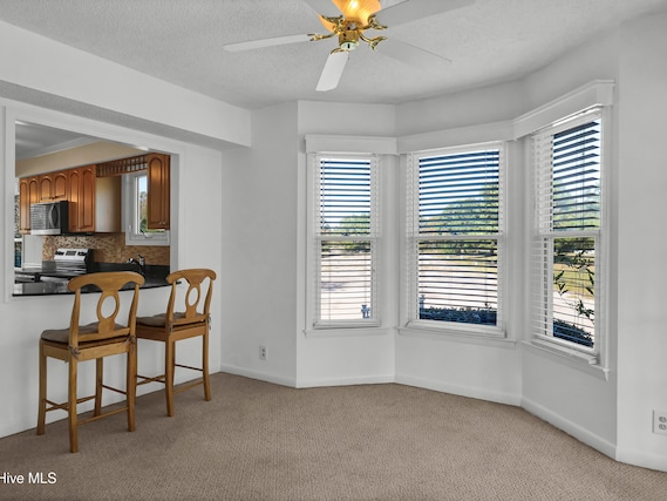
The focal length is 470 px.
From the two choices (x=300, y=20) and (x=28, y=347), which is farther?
(x=28, y=347)

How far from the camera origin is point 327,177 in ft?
13.8

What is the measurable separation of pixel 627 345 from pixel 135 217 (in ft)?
16.1

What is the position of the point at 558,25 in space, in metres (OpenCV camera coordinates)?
(1.31, -1.31, 2.76)

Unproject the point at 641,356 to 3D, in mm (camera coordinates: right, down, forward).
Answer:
(1747, 598, 2694)

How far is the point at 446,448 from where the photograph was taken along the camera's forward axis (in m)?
2.90

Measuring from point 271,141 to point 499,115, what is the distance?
1968 millimetres

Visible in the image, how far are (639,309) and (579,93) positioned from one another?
1.34m

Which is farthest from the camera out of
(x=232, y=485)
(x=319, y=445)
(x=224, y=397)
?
(x=224, y=397)

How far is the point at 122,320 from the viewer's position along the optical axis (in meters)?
3.79

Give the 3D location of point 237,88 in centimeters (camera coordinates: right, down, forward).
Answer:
(-78, -132, 380)

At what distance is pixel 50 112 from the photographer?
322cm

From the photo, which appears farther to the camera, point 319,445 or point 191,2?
point 319,445

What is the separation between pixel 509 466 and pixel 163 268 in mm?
3817

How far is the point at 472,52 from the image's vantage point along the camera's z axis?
3.13 m

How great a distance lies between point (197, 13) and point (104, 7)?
0.49 meters

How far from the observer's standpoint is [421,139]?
13.3ft

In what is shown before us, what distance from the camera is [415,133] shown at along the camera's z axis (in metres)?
4.16

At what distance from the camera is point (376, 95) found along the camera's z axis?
4004 millimetres

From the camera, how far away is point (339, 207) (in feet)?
13.8

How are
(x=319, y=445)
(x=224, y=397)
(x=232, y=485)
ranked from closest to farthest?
(x=232, y=485) < (x=319, y=445) < (x=224, y=397)

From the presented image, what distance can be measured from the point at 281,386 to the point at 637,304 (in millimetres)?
2756
